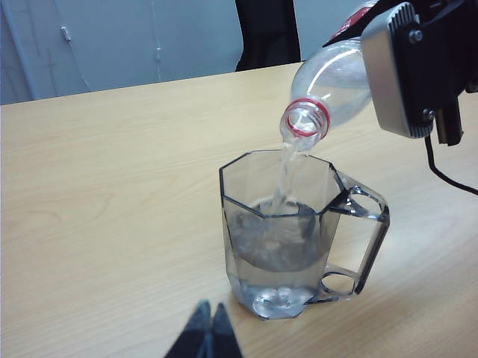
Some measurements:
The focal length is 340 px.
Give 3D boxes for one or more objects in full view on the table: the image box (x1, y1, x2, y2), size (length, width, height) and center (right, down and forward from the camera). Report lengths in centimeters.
1. clear plastic mug: [220, 151, 389, 319]; [17.5, 8.8, 10.3]; [7.1, 3.5, 25.5] cm

